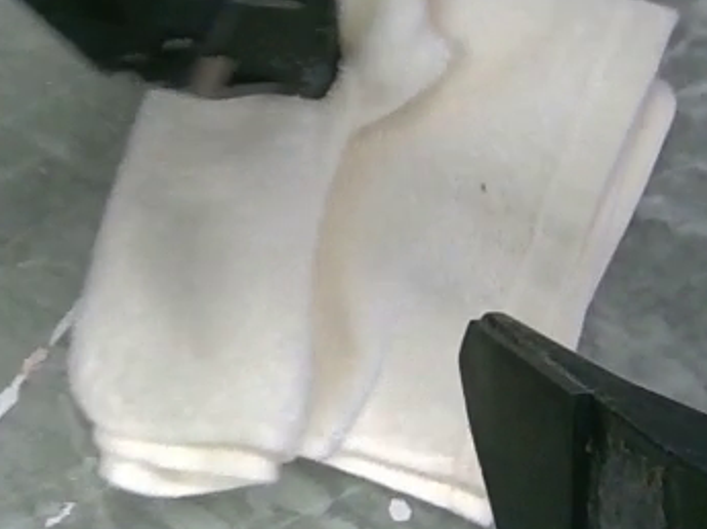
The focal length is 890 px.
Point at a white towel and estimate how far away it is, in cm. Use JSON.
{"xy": [341, 222], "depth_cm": 25.9}
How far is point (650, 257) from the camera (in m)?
0.285
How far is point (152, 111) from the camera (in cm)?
25.1
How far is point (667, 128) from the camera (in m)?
0.274
